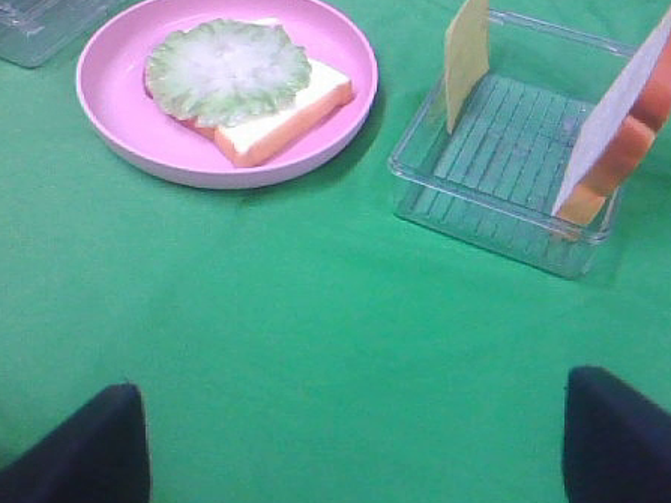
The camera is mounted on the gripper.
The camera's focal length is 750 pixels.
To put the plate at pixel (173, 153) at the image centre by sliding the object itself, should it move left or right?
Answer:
right
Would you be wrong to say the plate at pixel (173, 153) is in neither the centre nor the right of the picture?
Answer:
no
